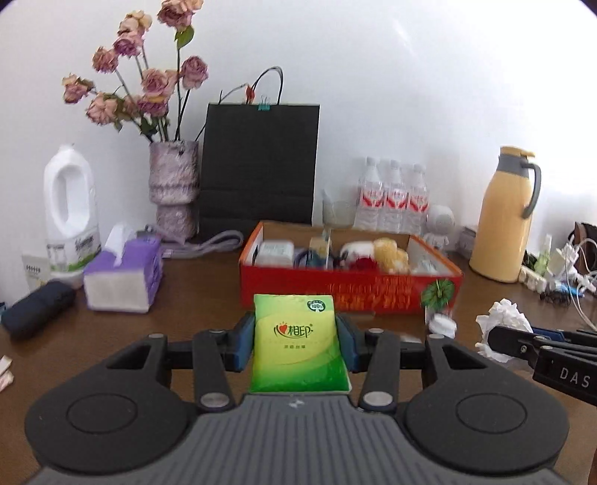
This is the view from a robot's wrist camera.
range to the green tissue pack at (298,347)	126 mm
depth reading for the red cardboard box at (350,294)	372 mm
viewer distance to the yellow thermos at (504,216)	501 mm
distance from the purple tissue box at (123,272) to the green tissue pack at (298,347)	299 mm
